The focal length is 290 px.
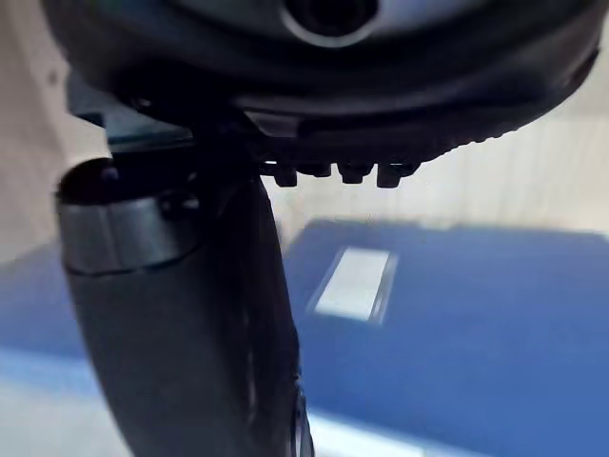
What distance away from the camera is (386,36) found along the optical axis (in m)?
0.041

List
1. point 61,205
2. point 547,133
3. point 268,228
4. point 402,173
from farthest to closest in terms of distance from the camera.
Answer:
1. point 547,133
2. point 402,173
3. point 268,228
4. point 61,205

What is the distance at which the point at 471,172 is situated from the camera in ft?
1.041

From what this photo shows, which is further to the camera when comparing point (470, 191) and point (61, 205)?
point (470, 191)

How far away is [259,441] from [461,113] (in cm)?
7.8

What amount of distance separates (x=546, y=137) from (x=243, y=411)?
365mm

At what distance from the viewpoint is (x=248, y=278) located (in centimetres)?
6.1

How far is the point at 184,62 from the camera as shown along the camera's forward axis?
4.5cm

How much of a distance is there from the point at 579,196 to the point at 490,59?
14.79 inches

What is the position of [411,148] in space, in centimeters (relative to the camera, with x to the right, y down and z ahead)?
(2.3, -1.9, 6.5)

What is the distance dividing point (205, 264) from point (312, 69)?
0.037 m

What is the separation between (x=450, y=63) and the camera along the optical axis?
0.132 feet

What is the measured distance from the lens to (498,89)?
42 mm

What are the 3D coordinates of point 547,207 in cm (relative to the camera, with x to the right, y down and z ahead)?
(26.0, -2.9, 31.5)

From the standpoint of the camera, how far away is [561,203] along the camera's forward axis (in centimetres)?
31.0

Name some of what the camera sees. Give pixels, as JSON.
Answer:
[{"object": "blue folder", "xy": [475, 323]}, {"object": "white label", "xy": [354, 284]}]

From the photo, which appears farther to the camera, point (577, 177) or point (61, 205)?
point (577, 177)

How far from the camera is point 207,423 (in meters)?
0.058
